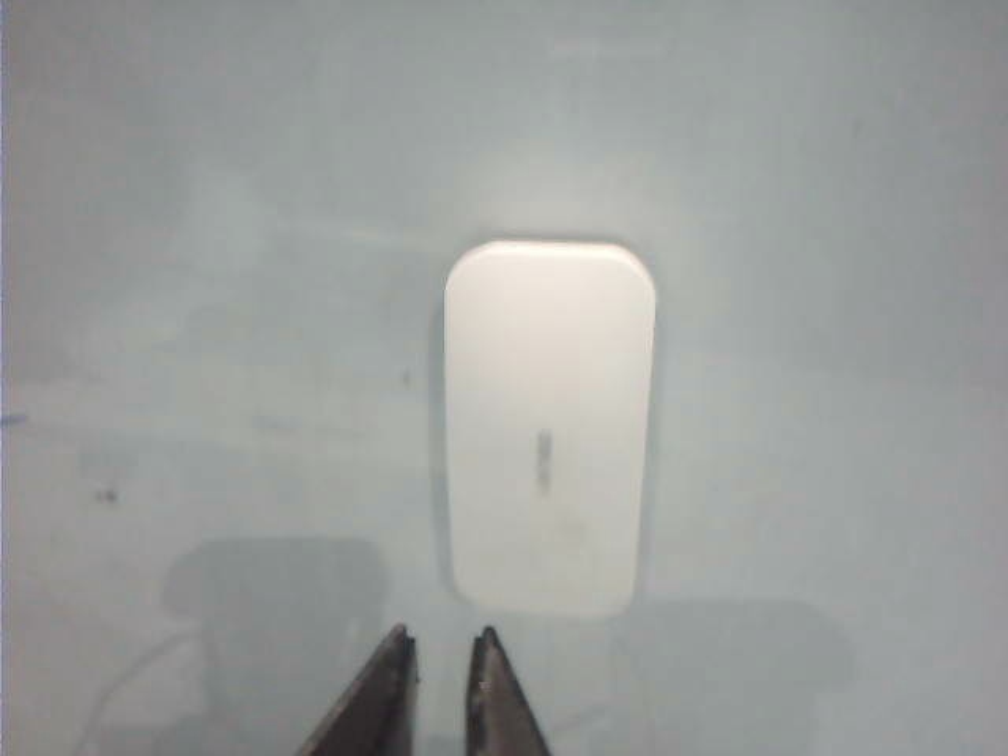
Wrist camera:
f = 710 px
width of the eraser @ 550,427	2.7 in.
